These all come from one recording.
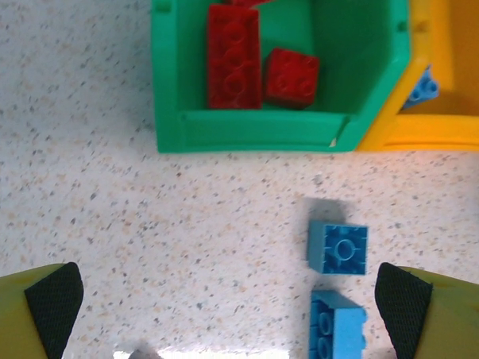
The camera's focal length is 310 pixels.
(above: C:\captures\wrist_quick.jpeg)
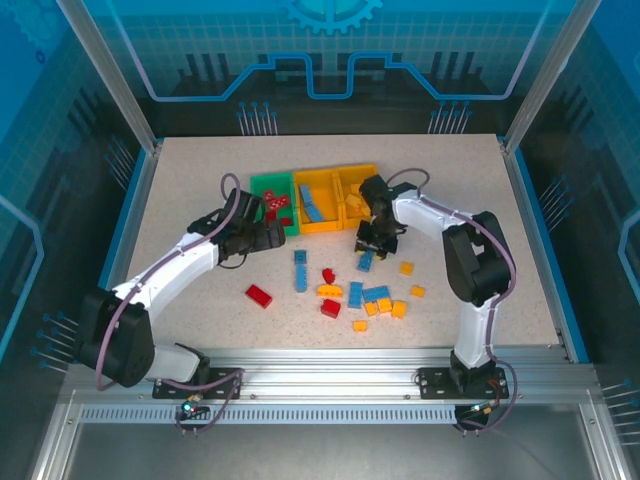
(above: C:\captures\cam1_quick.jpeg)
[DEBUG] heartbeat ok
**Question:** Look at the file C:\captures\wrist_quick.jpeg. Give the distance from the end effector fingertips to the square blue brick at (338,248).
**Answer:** About 13.2 centimetres straight-line.

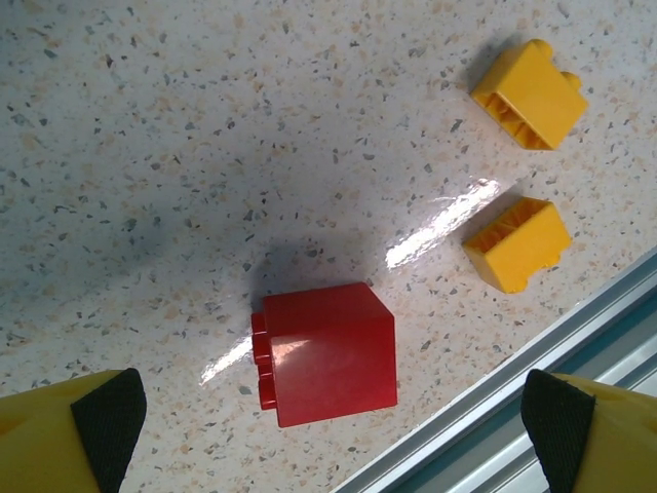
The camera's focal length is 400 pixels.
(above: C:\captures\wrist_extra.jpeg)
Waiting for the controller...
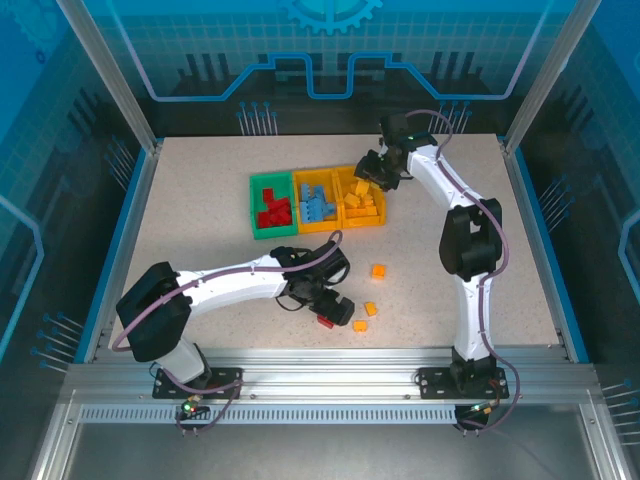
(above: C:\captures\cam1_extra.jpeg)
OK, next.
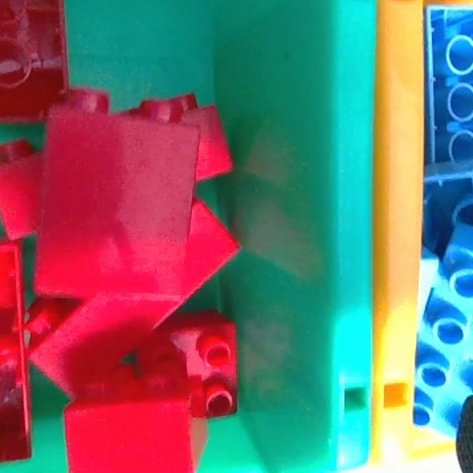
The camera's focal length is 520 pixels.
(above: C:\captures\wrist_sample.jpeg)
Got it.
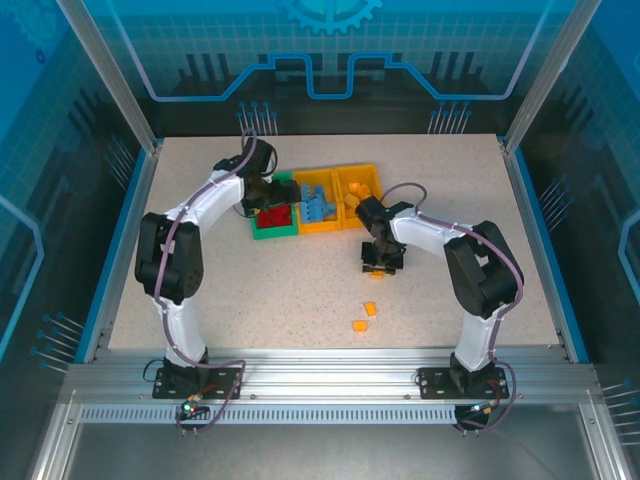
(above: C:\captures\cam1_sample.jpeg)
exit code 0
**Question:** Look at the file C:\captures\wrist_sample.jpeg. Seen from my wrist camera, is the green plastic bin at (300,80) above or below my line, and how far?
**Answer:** 5.1 centimetres up in the tool frame.

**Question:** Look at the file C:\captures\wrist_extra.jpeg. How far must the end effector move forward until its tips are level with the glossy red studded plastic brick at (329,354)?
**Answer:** Approx. 2.5 centimetres.

